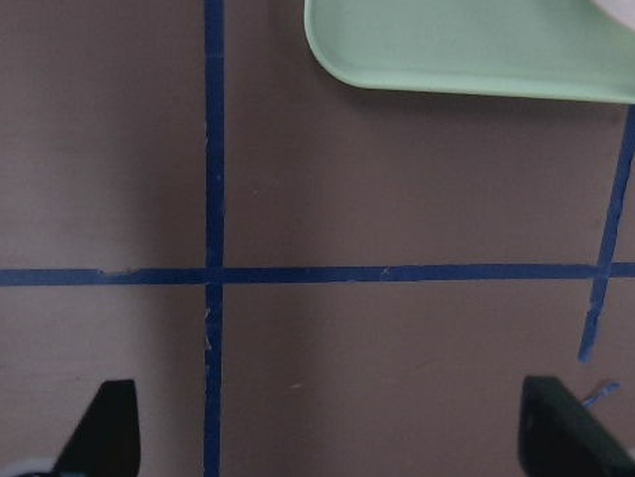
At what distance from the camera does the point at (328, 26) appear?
It's 13 in away.
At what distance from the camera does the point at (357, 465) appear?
It's 16 in away.
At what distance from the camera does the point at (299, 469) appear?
It's 16 in away.
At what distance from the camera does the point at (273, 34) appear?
It's 13 in away.
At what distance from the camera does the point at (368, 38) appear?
It's 13 in away.
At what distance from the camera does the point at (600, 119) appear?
It's 15 in away.
